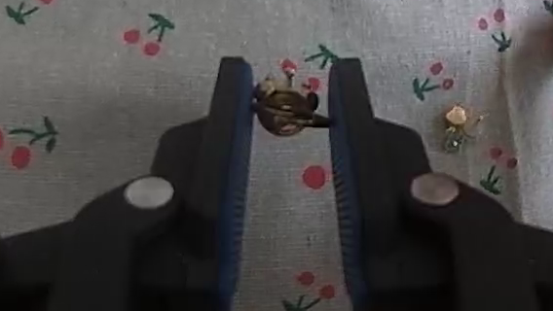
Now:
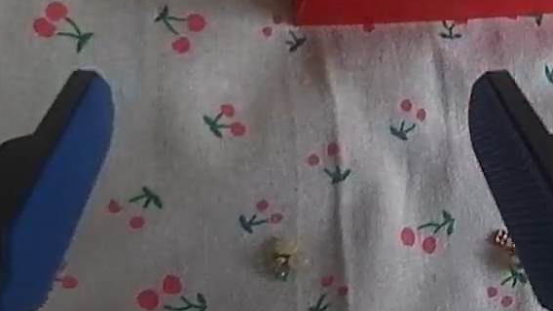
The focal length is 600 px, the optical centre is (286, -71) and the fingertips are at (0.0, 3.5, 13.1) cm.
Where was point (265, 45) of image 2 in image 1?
out of view
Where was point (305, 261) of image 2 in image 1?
[475, 131]
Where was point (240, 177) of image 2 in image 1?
[419, 35]
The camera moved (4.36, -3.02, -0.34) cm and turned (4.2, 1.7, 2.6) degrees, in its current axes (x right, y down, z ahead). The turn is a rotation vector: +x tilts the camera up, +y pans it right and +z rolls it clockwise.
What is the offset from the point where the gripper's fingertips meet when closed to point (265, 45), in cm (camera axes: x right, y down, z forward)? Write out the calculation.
Match in image 1: out of view, so can't triangulate
Estimated depth ≈ 17.7 cm
Right of the camera = (x − centre x) × depth / focal length = (265 − 286) × 17.7 / 600 = -0.6 cm
Down from the camera = (y − centre y) × depth / focal length = (45 − (-71)) × 17.7 / 600 = 3.4 cm
Offset = (right, down, depth) − fingertips = (-0.6, 3.4, 17.7) − (0.0, 3.5, 13.1) = (-0.6, -0.1, 4.6) cm
Between the fingers? no
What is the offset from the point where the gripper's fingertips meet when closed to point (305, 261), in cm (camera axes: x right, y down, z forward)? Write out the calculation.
Match in image 1: (475, 131)
Lens distortion: too large to triangulate
Estimated depth ≈ 14.7 cm
Right of the camera ≈ 0.5 cm
Down from the camera ≈ 9.2 cm
Offset = (right, down, depth) − fingertips = (0.5, 9.2, 14.7) − (0.0, 3.5, 13.1) = (0.5, 5.7, 1.6) cm
Between the fingers? no
